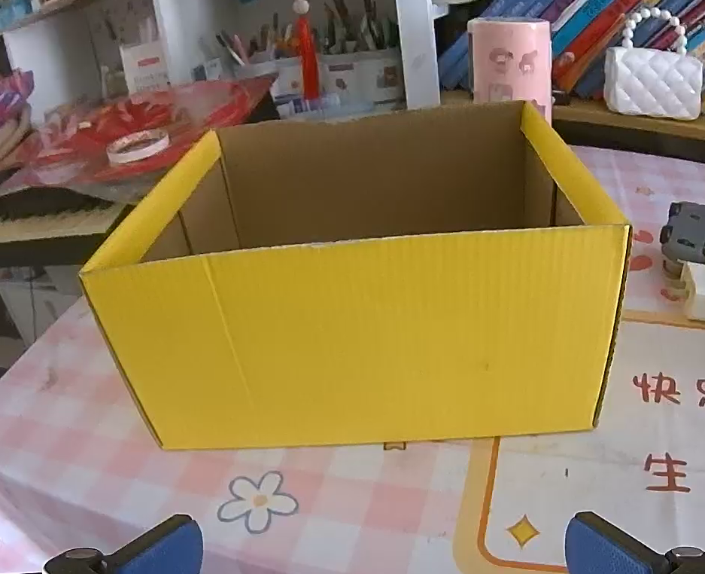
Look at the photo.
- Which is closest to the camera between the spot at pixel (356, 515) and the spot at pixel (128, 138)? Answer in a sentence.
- The spot at pixel (356, 515) is closer to the camera.
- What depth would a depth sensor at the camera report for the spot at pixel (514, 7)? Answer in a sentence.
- I'd say 26.0 inches.
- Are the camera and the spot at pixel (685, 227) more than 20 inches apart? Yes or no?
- No.
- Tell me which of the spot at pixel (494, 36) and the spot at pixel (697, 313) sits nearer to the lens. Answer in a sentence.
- It's the spot at pixel (697, 313).
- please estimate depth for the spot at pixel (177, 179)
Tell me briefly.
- Estimated at 13.5 inches.
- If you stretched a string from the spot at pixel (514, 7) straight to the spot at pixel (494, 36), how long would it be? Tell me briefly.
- Best guess: 8.0 inches.
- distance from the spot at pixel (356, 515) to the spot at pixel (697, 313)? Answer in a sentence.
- It comes to 10.3 inches.
